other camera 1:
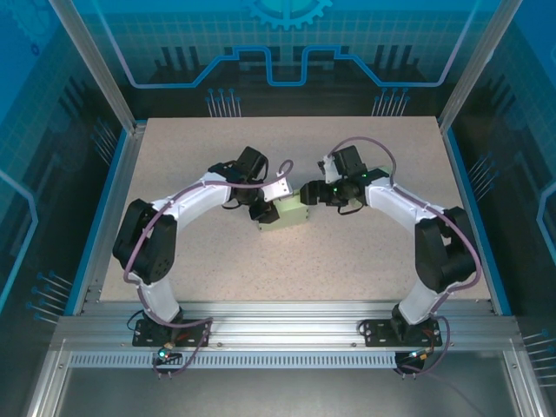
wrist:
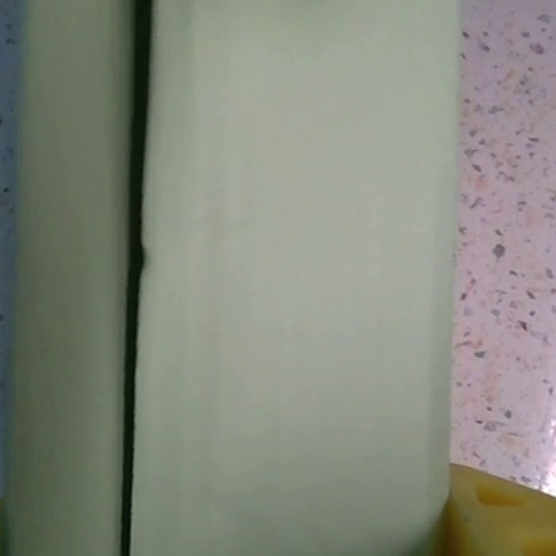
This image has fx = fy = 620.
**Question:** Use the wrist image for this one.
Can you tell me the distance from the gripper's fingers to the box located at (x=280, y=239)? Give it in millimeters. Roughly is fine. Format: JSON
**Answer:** {"estimate_mm": 47}

